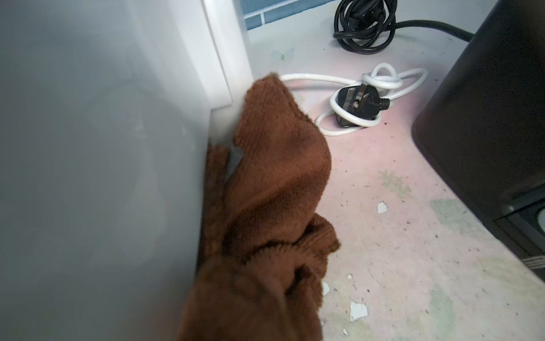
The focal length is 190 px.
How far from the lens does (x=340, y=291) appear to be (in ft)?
0.55

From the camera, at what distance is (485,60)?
0.452 feet

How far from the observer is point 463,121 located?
16.0 cm

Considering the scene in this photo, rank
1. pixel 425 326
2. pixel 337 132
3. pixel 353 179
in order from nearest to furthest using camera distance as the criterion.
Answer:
pixel 425 326, pixel 353 179, pixel 337 132

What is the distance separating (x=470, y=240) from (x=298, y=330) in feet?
0.62

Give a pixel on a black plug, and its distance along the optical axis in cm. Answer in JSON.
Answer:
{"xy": [356, 103], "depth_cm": 20.6}

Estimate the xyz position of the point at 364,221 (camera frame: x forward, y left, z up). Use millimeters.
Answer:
(187, -97, -36)

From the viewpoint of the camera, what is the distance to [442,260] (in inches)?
6.41

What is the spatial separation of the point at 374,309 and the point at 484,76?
7.32 inches

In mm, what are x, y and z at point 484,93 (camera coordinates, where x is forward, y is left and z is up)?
(142, -163, 63)

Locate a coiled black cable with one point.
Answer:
[364,26]

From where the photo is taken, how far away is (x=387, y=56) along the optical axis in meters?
0.27

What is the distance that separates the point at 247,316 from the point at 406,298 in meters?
0.16

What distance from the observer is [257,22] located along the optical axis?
1.310 ft

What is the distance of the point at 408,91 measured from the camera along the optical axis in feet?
0.76

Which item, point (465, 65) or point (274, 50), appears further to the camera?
point (274, 50)

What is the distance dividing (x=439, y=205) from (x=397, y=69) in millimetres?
183

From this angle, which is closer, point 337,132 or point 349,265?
point 349,265

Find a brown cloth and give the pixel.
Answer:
(274, 182)

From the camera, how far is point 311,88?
27.3 centimetres
